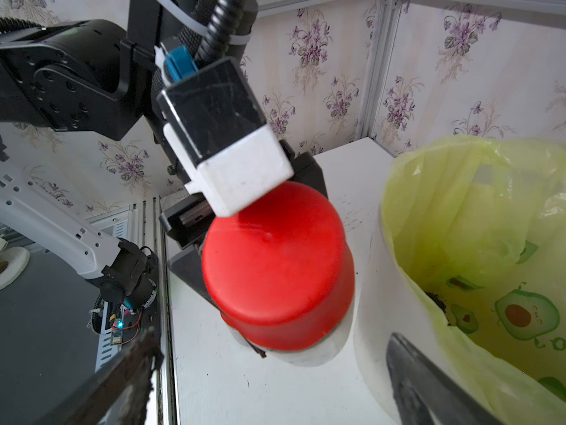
**Which is closer to the camera if you compare the surface at <107, 180> and the surface at <52, 356>?**
Should be the surface at <52, 356>.

**The surface at <124, 117> — depth?**
Looks like 167 mm.

**From where this photo was taken, how far away is the surface at <419, 64>?**
633 mm or so.

**What's the z-distance of the surface at <276, 327> from the camera?**
89 mm or so.

**Which one is farther, camera-wise: the surface at <61, 175> or the surface at <86, 305>?**
It's the surface at <61, 175>.

**Taking depth into account, what's the distance between the surface at <107, 180> and the surface at <86, 305>?**
That's roughly 310 mm.

